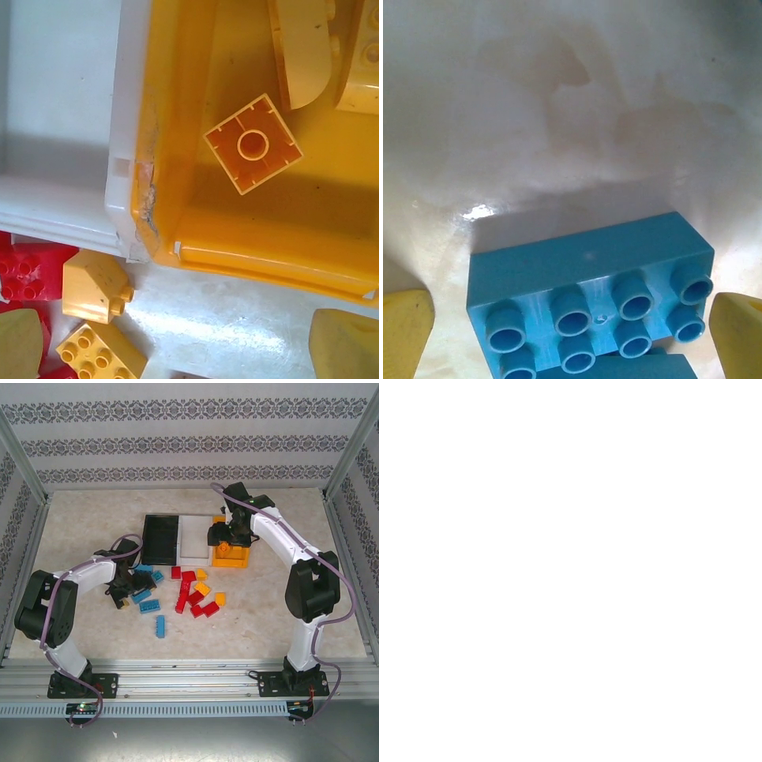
To grab the orange-yellow container at (277, 259), do I steer left or right?
Right
I want to point straight at the white container at (15, 82). In my camera view, up or down?
Up
Sideways, where's the white container at (15, 82) compared to the fingertips in centimeters?
Left: 9.6cm
